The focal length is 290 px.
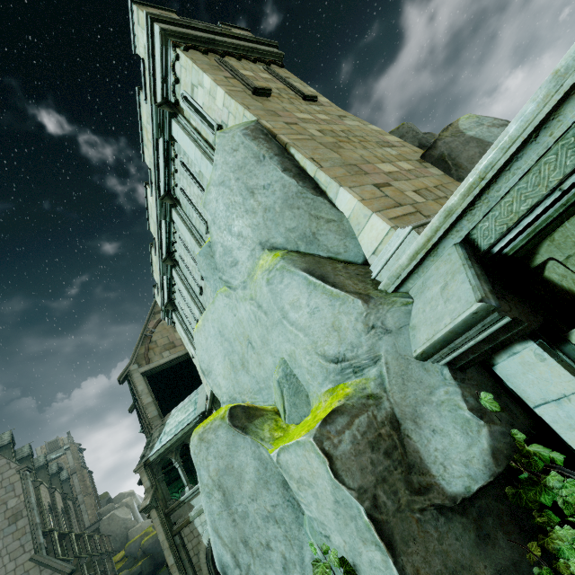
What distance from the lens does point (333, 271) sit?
152 inches

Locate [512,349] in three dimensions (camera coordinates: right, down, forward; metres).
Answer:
(1.98, 0.55, 2.53)

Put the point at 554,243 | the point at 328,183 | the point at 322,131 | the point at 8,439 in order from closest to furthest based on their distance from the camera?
the point at 554,243 → the point at 328,183 → the point at 322,131 → the point at 8,439

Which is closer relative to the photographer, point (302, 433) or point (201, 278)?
point (302, 433)

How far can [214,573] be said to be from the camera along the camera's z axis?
12.7 m

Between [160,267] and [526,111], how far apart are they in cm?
1451

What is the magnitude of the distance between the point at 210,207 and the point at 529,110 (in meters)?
4.82

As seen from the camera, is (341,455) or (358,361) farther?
(358,361)

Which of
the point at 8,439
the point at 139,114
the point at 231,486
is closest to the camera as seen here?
the point at 231,486

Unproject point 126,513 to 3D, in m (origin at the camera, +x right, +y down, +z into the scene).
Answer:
(-28.73, 40.25, 51.22)

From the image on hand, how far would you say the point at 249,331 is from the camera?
4.69 meters

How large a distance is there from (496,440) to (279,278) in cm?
286

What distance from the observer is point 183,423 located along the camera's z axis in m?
15.1

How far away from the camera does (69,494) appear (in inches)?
1876

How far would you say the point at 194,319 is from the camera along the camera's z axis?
13.3m

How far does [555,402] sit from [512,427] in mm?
433

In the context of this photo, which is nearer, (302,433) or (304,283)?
(302,433)

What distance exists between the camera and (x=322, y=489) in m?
2.64

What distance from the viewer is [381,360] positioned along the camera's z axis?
3068 millimetres

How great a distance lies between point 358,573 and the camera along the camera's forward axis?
2.52 meters

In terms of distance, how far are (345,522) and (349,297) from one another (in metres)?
2.14

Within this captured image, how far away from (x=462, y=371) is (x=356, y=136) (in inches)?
221

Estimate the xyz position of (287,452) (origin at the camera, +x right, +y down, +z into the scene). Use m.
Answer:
(0.00, 1.70, 2.96)
